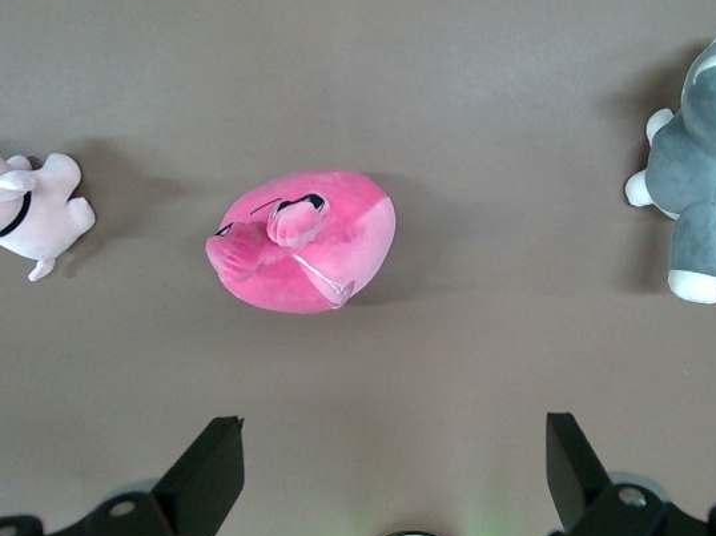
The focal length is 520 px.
[request] How far laterally do the gripper fingers have to travel to be aligned with the pink toy?
[reply] 9.3 cm to the left.
[request] what's the forward distance to the pink toy from the fingertips along the approach axis
[reply] Roughly 28.3 cm.
[request] Up-down offset from the TCP line to the pink toy, per the wrist camera?
[reply] 2.2 cm up.
